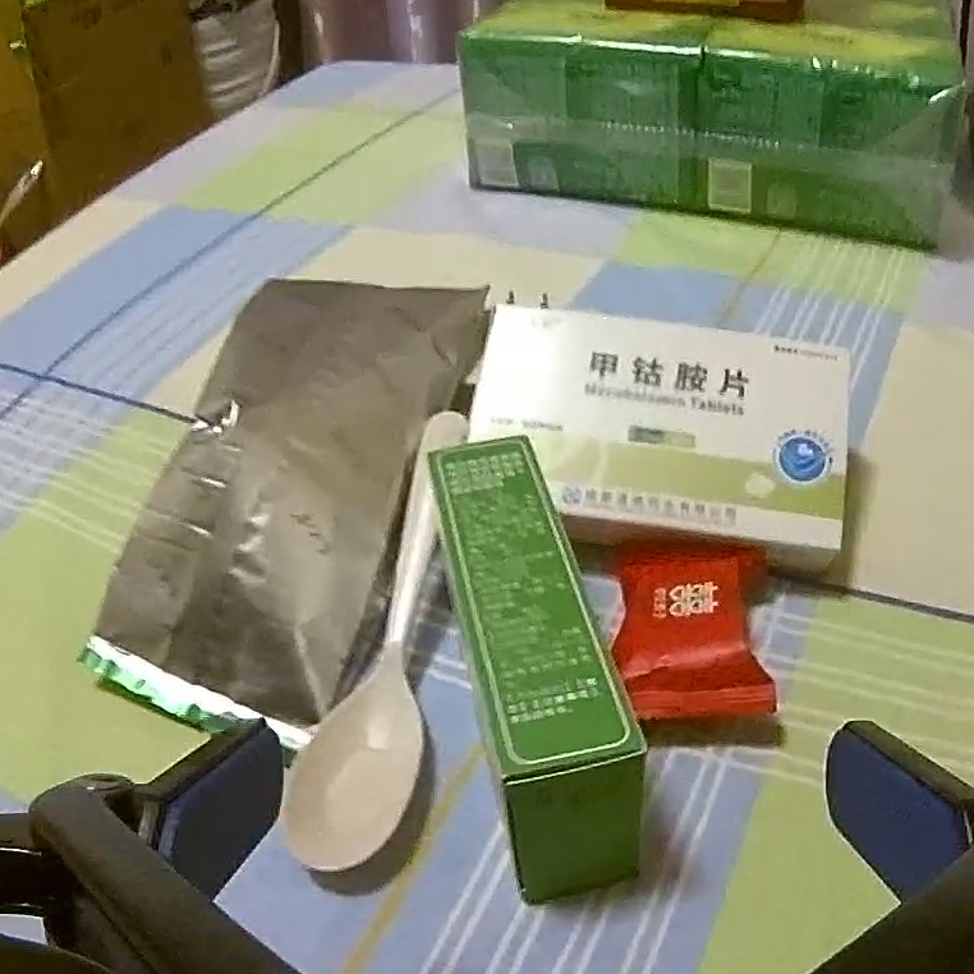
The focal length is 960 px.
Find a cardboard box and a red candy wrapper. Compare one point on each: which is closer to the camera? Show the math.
Cardboard box: at (566, 747), depth ~ 18.8 cm
Red candy wrapper: at (680, 648), depth ~ 25.3 cm
Depths: 18.8 < 25.3
Closer to the camera: cardboard box
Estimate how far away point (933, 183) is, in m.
0.426
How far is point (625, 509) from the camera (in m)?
0.284
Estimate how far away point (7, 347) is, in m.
0.437
